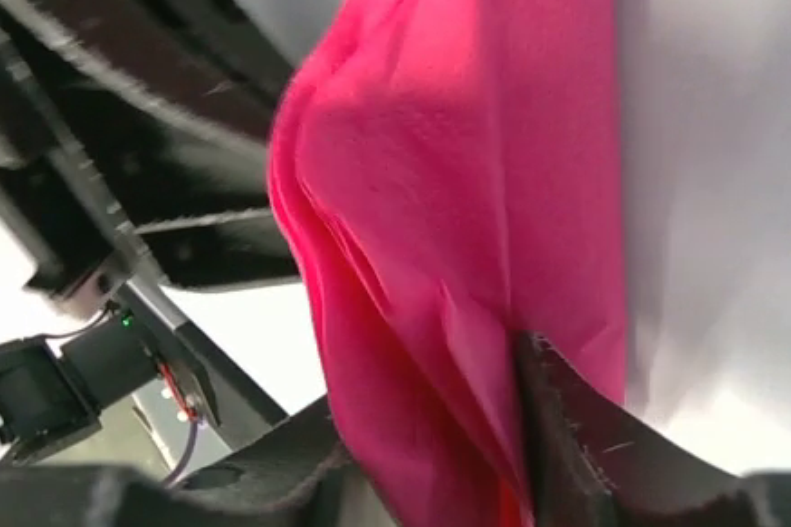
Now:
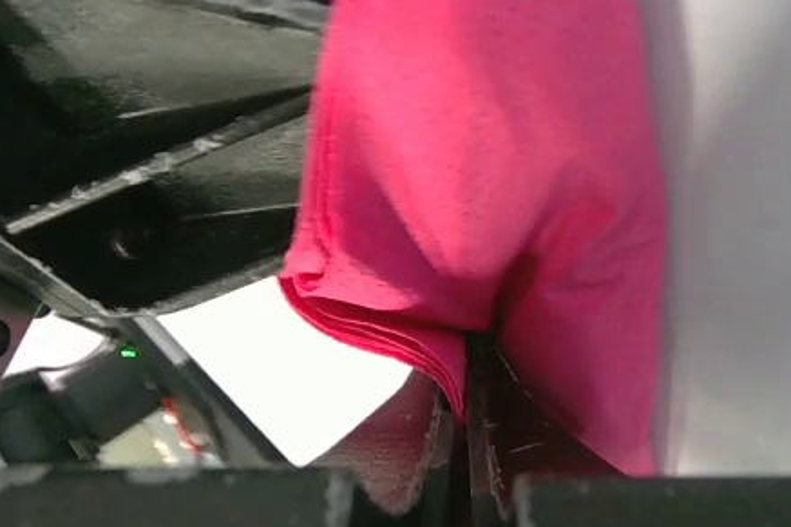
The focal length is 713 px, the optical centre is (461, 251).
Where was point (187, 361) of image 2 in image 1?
[185, 324]
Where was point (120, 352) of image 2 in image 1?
[120, 321]
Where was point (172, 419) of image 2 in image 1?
[169, 383]
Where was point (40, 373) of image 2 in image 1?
[46, 340]
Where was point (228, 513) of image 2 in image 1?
on the gripper
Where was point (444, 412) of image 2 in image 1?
on the gripper
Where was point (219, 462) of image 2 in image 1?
[208, 427]
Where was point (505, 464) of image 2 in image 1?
on the gripper
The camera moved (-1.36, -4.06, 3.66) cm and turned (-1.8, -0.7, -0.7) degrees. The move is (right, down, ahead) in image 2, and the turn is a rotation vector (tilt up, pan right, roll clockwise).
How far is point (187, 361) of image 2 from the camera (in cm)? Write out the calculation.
In image 1: (185, 324)
Lens distortion: small
Corrected for the turn = (185, 324) rotated by (1.8, 0.7, 0.7) degrees = (195, 298)
Parallax in y = 298 - 361 = -63 px
Pixels from centre = 298 - 251 = 47 px
Depth = (focal length * move down - pixels from centre * move ahead) / parallax = (713 * (-4.06) - 47 * 3.66) / (-63) = (-2894.78 - 172.02) / (-63) = -3066.8 / (-63) = 48.7 cm
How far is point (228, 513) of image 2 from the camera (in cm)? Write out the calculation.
In image 1: it moves with the camera, so can't triangulate
Depth: about 3.3 cm
